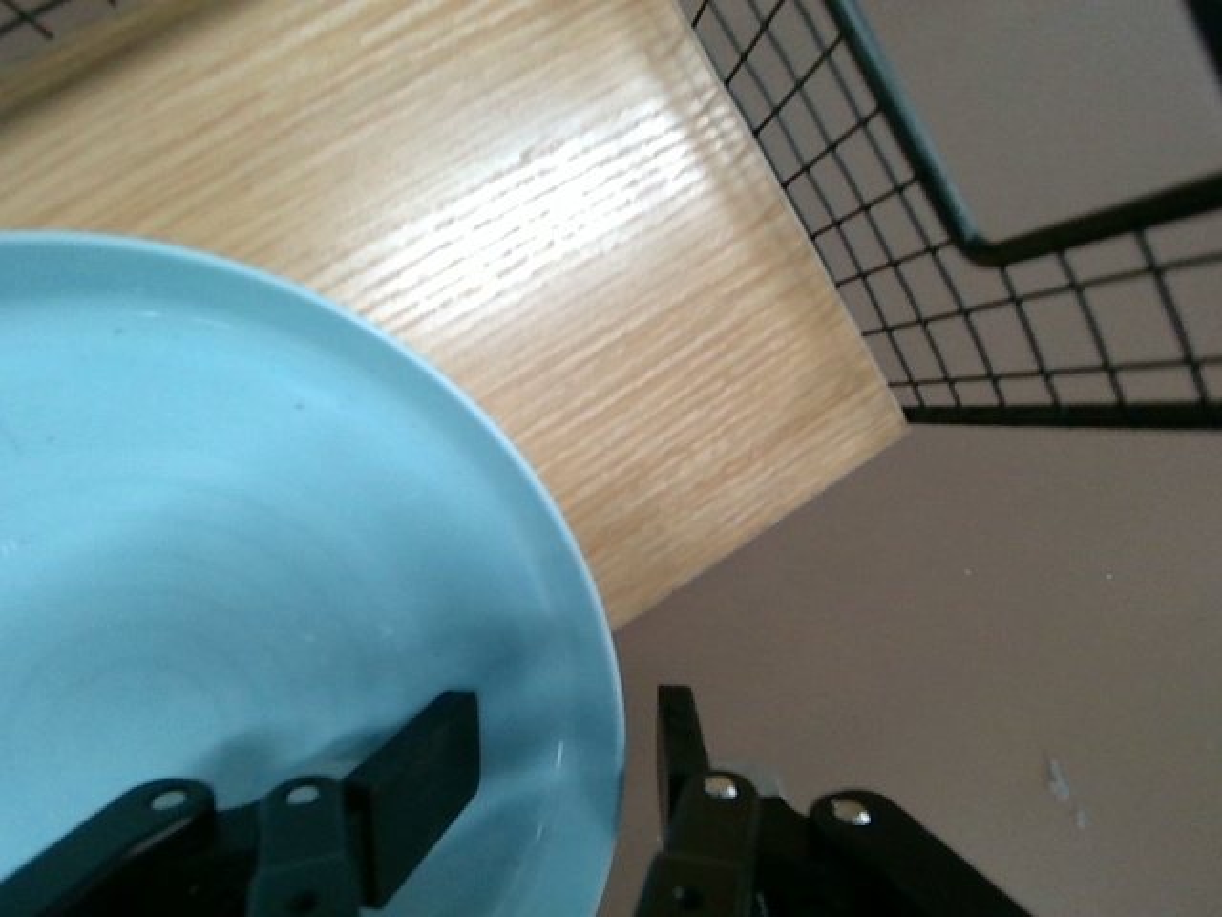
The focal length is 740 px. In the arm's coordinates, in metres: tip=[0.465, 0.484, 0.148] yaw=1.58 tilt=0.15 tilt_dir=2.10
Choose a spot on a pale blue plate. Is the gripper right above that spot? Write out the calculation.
Pale blue plate: at (273, 539)
Spot straight below the gripper: (567, 730)
Offset right in the image: about -0.056 m
Offset up in the image: about 0.048 m
Image right, in the arm's axes = (cos(yaw), sin(yaw)) = (cos(1.58), sin(1.58)) = (-0.009, 1.000)
Image up, in the arm's axes = (-sin(yaw), cos(yaw)) = (-1.000, -0.009)
Move = offset right * image right + offset up * image up = -0.056 * (-0.009, 1.000) + 0.048 * (-1.000, -0.009) = (-0.047, -0.056) m
Target = tip + move = (0.465, 0.484) + (-0.047, -0.056) = (0.418, 0.428) m
Distance to move = sqrt((-0.047)^2 + (-0.056)^2) = 0.073 m
Lined up (within 0.02 m)? 0.073 >= 0.02, so no
